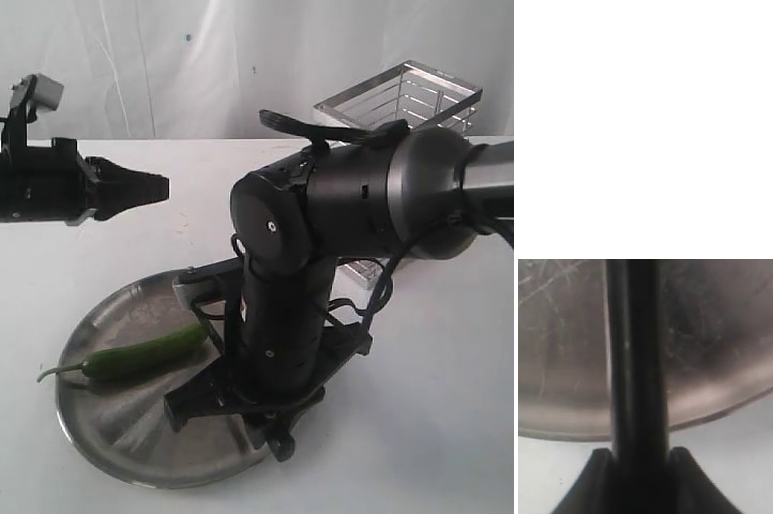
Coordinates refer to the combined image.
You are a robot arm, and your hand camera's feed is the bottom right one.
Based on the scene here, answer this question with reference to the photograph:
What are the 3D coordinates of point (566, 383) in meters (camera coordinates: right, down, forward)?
(-0.031, -0.001, 0.155)

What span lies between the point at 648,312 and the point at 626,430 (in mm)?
31

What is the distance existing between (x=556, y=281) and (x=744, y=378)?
0.252 ft

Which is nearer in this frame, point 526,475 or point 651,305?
point 651,305

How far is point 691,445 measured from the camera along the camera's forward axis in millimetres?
169

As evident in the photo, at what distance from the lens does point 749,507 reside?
17.7 cm

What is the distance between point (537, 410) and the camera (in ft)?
0.51

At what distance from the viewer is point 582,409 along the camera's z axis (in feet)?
0.51

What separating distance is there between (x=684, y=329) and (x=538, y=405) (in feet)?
0.21

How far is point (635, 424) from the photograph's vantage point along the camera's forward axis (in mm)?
104

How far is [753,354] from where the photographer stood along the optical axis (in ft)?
0.49

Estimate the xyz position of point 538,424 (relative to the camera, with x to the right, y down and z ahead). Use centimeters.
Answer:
(-4.1, 1.4, 15.4)

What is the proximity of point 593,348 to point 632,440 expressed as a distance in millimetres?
57

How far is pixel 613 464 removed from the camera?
107 millimetres

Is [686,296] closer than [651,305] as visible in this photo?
No

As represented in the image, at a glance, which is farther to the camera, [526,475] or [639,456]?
[526,475]

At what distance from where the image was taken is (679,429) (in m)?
0.15
